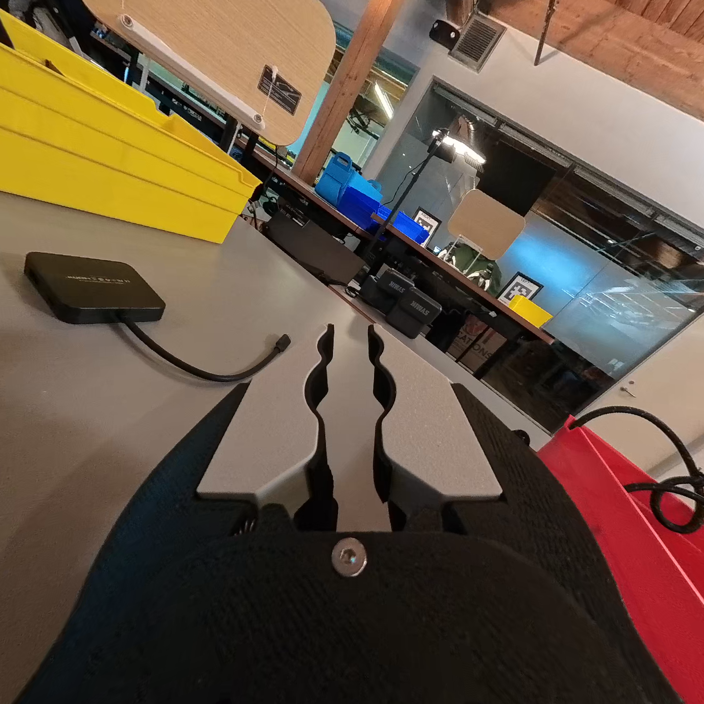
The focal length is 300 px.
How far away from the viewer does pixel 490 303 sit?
1.66 m

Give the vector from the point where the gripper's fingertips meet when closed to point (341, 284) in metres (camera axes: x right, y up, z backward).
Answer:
(-0.022, 0.131, -0.478)

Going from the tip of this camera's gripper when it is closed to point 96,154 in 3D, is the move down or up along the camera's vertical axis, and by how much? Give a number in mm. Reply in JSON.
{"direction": "up", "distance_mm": 160}

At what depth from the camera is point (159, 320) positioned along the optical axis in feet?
0.74

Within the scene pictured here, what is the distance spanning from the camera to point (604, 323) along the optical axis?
3.27m

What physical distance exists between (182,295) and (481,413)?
0.907 ft

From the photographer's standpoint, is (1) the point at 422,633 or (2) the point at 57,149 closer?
(1) the point at 422,633

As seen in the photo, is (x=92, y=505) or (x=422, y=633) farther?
(x=92, y=505)

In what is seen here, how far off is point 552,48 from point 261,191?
127.35 inches

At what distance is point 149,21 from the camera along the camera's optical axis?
0.43 meters

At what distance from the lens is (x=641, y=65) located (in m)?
2.67

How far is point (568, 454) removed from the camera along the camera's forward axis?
25.1cm

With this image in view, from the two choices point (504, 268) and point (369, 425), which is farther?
point (504, 268)

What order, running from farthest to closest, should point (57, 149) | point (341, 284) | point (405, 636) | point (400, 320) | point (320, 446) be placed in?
1. point (341, 284)
2. point (400, 320)
3. point (57, 149)
4. point (320, 446)
5. point (405, 636)

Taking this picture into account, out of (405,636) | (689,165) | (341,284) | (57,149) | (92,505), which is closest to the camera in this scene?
(405,636)

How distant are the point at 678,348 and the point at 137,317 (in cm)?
450.7

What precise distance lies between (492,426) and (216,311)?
0.884ft

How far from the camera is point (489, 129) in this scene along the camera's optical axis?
339.3 cm

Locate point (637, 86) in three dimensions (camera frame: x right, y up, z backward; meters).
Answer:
(2.620, 2.432, -2.708)

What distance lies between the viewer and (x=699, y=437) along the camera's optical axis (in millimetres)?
3111

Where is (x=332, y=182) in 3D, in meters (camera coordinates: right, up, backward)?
(-0.144, 1.217, -2.124)

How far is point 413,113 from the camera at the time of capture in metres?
3.53

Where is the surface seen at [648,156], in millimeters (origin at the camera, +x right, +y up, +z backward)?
(2833, 1870, -2823)

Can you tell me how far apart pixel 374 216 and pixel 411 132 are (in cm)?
278.8

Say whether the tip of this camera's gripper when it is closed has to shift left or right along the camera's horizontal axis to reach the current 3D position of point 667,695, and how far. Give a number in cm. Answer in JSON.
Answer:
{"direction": "right", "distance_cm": 4.3}

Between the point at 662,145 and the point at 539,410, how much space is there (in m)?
2.88

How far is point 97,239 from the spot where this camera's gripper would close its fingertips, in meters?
0.27
